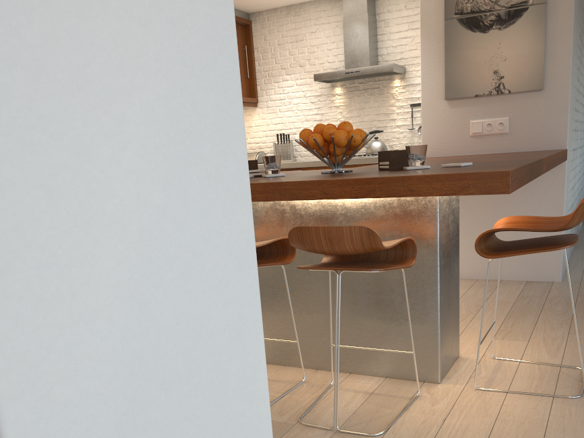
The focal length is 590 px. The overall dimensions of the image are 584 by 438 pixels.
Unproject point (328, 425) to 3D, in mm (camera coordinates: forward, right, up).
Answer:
(2160, 141, -787)

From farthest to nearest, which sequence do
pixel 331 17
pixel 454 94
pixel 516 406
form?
pixel 331 17
pixel 454 94
pixel 516 406

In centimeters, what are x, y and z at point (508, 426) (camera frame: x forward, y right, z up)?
(204, 79, -75)

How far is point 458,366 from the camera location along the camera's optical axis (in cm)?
267

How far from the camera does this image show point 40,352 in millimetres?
536

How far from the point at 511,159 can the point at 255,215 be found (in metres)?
1.25

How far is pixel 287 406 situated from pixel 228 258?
1715 millimetres

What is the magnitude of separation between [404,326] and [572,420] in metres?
0.76

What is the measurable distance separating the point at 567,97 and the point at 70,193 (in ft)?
13.4

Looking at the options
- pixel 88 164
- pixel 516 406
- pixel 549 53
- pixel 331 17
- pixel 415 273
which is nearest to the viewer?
pixel 88 164

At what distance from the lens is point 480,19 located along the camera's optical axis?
4.22 meters

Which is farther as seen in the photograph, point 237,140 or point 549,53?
point 549,53

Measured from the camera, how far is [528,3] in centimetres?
407

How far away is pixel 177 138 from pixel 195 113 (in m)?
0.05

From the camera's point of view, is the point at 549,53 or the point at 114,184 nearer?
the point at 114,184

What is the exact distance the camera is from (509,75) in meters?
4.16

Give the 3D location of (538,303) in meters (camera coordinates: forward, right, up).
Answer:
(3.64, 1.55, -0.53)

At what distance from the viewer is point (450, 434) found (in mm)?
2018

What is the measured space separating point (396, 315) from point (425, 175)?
2.55 ft

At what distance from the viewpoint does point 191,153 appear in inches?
29.3

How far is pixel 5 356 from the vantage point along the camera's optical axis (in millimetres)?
504

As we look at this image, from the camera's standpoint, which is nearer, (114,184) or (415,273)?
(114,184)

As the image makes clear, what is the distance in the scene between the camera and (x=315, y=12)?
7.73 m
